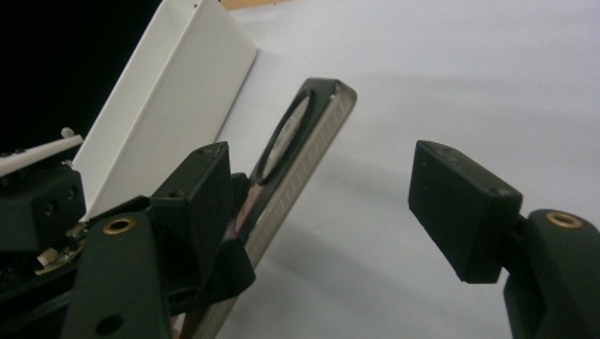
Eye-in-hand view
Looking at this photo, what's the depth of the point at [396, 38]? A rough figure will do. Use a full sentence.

The point at [396, 38] lies at roughly 28cm from the camera.

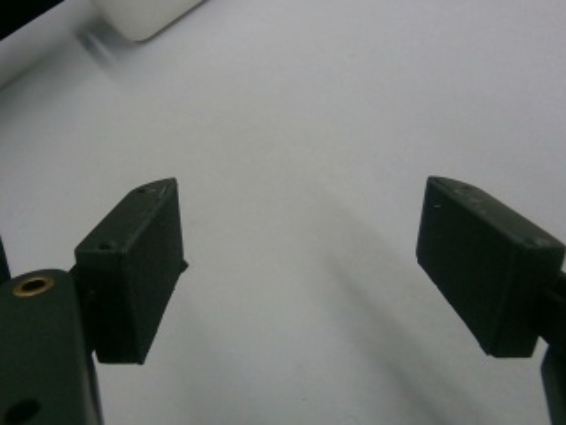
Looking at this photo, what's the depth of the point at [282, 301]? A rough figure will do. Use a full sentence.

The point at [282, 301] lies at roughly 17cm from the camera.

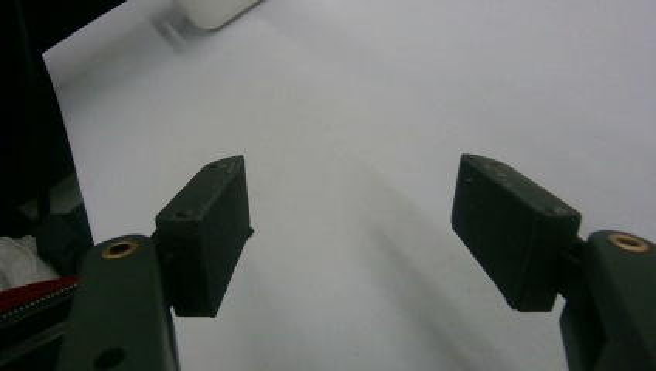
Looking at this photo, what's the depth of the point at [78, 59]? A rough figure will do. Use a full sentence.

The point at [78, 59] lies at roughly 40cm from the camera.

